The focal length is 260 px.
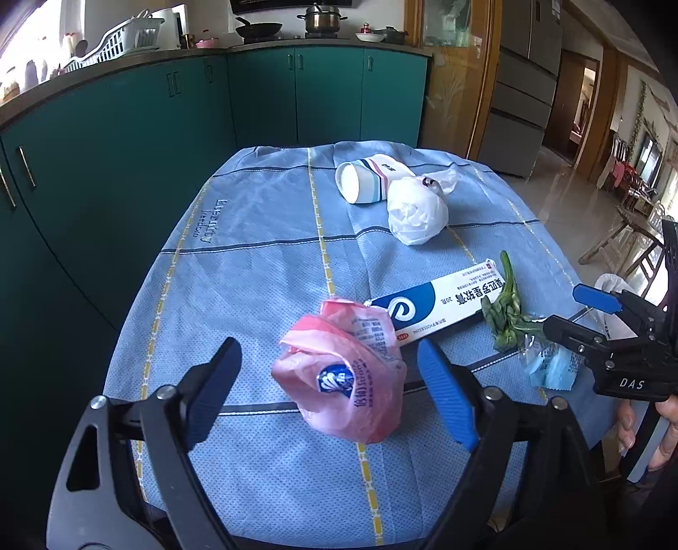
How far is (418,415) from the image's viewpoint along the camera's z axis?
0.148 m

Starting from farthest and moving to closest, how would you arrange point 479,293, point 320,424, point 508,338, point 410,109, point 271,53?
point 410,109, point 271,53, point 479,293, point 508,338, point 320,424

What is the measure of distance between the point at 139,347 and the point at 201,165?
3.753ft

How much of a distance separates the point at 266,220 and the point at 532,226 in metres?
0.381

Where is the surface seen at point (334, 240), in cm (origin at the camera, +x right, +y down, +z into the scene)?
(0.6, -3.2, 26.6)

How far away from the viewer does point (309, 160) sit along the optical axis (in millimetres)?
382

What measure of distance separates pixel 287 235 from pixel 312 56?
154.4 centimetres

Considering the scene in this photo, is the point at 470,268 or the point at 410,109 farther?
the point at 410,109

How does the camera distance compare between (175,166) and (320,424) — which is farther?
(175,166)

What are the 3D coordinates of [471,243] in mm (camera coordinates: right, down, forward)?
(165, -33, 267)

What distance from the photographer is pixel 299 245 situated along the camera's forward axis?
0.261 m

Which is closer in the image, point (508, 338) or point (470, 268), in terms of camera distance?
point (508, 338)

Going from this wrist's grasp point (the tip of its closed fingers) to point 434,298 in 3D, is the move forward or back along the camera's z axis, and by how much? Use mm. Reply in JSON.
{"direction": "forward", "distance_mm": 55}

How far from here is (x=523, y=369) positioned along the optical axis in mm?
163

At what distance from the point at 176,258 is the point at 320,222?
164 millimetres

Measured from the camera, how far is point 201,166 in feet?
3.500

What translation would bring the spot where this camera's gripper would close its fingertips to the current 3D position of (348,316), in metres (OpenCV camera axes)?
(0.012, -0.008, 0.022)

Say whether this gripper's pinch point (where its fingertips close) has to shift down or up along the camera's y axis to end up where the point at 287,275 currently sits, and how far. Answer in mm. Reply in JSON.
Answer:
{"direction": "up", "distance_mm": 32}

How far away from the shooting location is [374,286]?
0.735ft

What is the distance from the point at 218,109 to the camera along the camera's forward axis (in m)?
1.144

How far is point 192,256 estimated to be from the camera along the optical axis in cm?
24.7

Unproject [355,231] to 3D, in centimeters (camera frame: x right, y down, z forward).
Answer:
(2.9, -4.4, 27.7)

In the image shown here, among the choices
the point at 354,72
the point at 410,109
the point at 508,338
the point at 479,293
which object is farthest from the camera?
the point at 410,109

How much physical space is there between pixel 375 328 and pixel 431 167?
360 mm

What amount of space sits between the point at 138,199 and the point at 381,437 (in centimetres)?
83.8

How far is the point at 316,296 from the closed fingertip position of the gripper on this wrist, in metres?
0.087

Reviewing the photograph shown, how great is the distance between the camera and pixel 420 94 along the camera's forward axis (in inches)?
53.55
